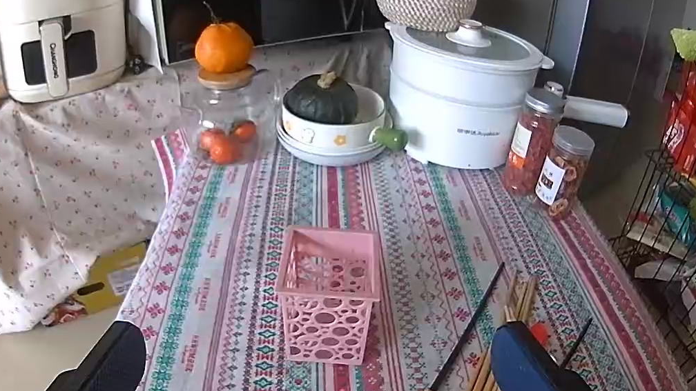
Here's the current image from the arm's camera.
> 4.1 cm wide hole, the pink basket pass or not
no
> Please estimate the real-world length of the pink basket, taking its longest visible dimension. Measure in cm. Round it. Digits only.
12
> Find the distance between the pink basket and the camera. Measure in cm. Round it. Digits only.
32
